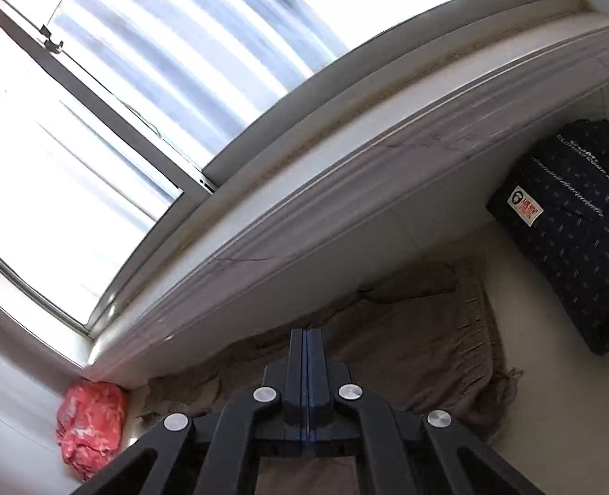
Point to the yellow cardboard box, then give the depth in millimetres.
There isn't a yellow cardboard box in this view.

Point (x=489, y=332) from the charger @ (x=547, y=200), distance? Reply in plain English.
I can't answer that: there isn't a charger in the photo.

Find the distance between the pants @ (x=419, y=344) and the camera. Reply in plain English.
Roughly 320mm from the viewpoint.

